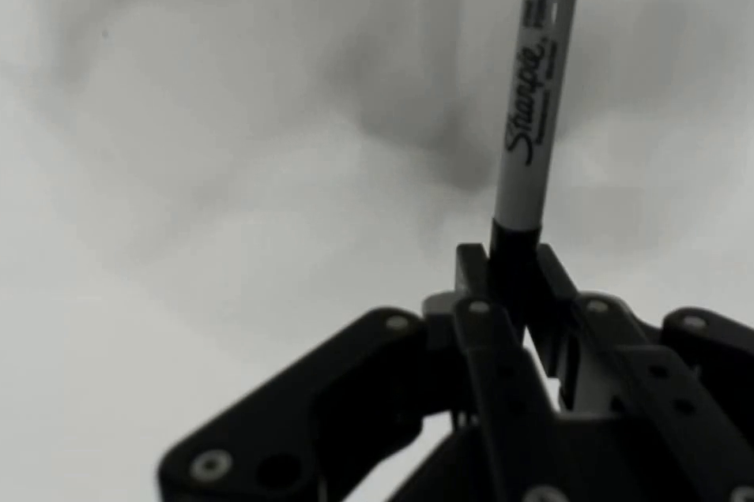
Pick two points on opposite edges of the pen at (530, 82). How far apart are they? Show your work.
Physical size: about 1.1 cm
Edges: (513, 80), (561, 87)
Size in the image = sqrt((561 - 513)^2 + (87 - 80)^2) = 49 px
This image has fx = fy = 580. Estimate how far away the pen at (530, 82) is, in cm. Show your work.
Depth = focal length * physical size / size in the image = 580 * 1.1 / 49 = 13.0 cm
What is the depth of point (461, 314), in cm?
12.5
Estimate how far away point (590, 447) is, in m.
0.089
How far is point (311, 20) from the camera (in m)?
0.188
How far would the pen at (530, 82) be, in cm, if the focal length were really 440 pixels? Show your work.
Depth = focal length * physical size / size in the image = 440 * 1.1 / 49 = 9.9 cm
